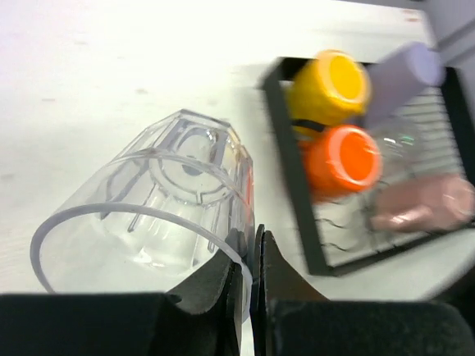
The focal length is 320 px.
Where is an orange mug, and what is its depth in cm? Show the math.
Position in the image: (342, 160)
Opposite edges: (306, 170), (378, 150)
Apparent span = sqrt((378 - 306)^2 + (170 - 150)^2) = 75 px
True span ≈ 9.2 cm
Depth = focal length * true span / apparent span = 320 * 9.2 / 75 = 39.3 cm
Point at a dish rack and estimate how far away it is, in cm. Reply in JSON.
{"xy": [340, 245], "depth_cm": 47.2}
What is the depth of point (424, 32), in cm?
68.7
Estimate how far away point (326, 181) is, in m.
0.37
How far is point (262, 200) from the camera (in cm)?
43.4
